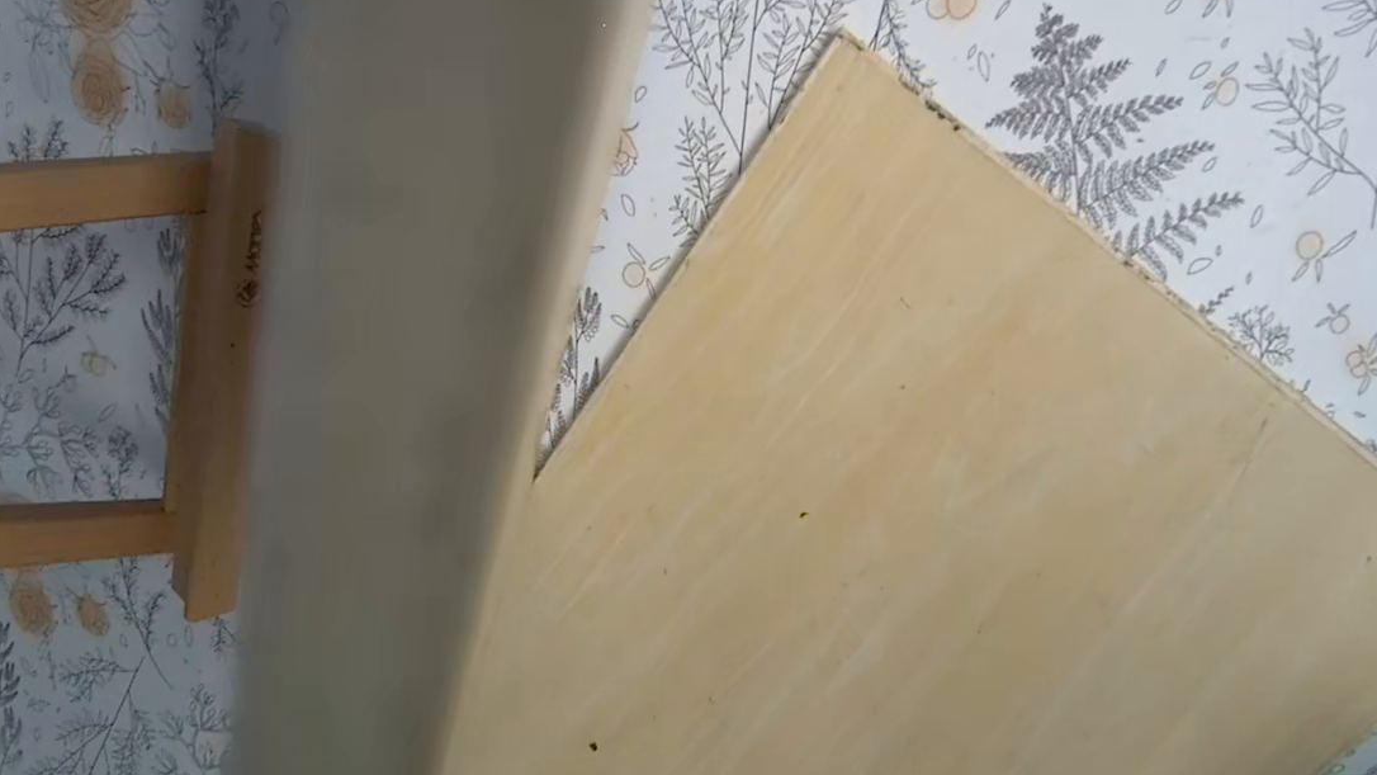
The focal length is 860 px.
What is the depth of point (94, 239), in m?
0.396
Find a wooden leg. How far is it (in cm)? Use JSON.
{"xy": [228, 235], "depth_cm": 31.4}
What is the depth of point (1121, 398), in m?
0.305
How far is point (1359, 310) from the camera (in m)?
0.289
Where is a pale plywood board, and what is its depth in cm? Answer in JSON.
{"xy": [964, 589], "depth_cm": 33.0}
